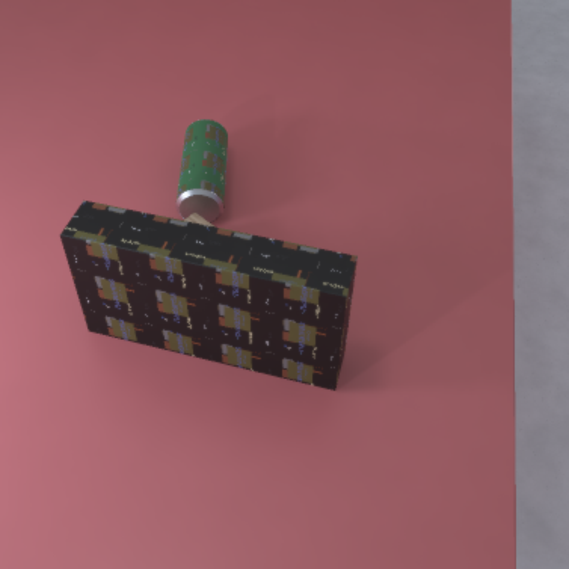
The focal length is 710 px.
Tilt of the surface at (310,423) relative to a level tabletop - 0 deg
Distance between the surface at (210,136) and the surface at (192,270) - 11.3 inches
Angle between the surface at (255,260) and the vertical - 90 deg
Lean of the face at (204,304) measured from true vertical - 0 deg
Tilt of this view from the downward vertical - 40 deg
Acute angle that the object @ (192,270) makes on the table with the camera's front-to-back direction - 76 deg
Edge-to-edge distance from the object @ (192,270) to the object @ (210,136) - 4.6 inches
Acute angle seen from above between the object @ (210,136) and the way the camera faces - 2 deg
